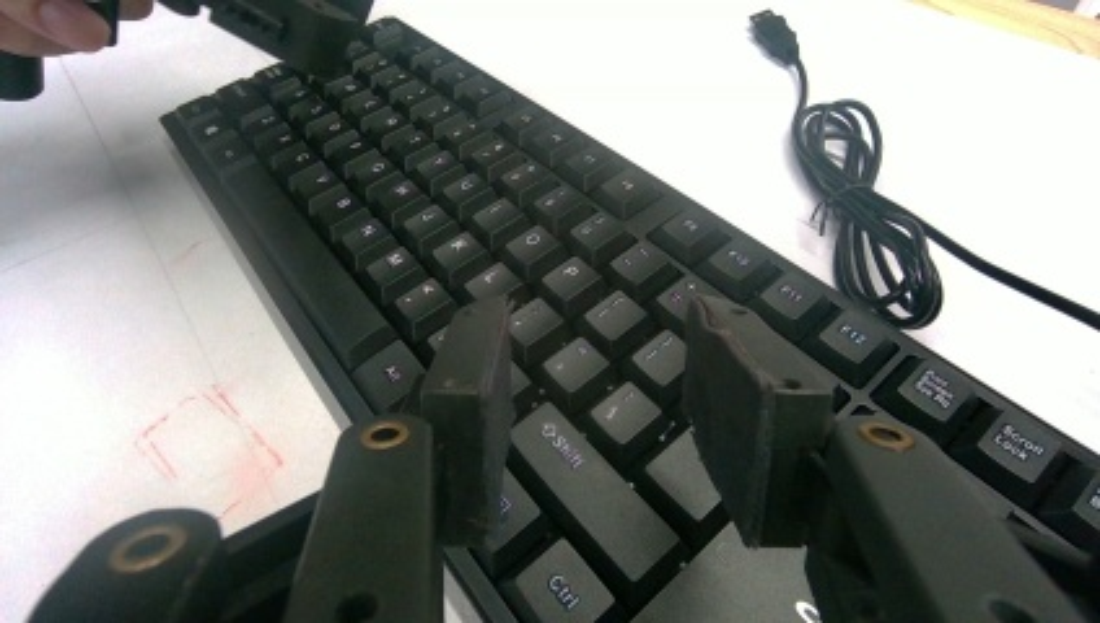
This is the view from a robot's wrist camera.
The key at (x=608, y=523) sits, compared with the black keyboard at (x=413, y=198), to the right in the photo.
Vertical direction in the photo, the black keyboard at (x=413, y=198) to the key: down.
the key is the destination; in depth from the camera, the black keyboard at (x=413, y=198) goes closer
